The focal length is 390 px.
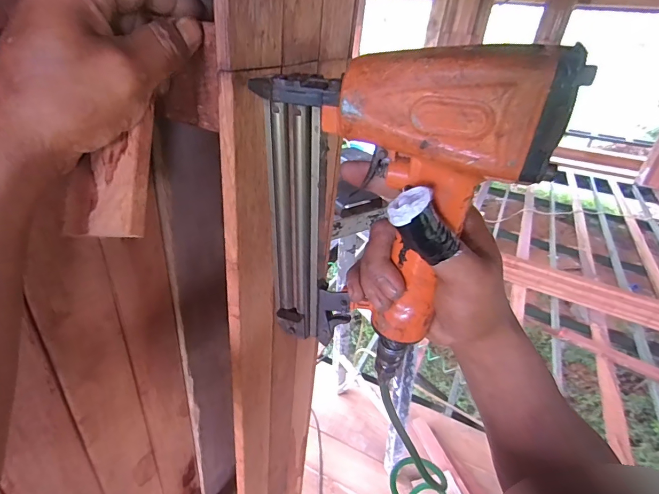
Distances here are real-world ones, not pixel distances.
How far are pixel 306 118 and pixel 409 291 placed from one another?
131 millimetres

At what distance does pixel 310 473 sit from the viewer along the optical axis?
1503 mm

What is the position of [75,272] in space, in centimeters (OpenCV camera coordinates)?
(-20.7, 2.1, 30.3)

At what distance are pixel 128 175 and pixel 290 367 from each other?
1.184 feet

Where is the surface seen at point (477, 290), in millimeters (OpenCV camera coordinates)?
(87, 27, 234)

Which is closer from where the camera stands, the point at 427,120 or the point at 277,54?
the point at 427,120

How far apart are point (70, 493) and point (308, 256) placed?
0.343 meters

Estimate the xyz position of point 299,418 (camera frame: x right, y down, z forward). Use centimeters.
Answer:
(-5.0, 28.7, 63.0)

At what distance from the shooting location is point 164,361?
17.16 inches

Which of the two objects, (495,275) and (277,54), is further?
(277,54)

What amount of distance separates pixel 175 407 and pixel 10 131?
405 millimetres

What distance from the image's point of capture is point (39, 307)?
283mm

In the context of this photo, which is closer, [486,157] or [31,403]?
[486,157]

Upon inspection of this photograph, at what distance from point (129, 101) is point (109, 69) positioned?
0.057 feet

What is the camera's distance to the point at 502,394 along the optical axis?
0.297 m

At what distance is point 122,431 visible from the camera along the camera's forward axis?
0.395m

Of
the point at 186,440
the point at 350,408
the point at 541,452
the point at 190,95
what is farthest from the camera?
the point at 350,408

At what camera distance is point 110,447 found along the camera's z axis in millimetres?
385

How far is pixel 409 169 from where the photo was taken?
0.761ft

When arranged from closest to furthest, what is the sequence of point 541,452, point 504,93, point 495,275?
point 504,93
point 495,275
point 541,452

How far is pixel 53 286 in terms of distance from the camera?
291 mm

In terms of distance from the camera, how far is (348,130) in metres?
0.220

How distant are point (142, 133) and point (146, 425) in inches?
14.15
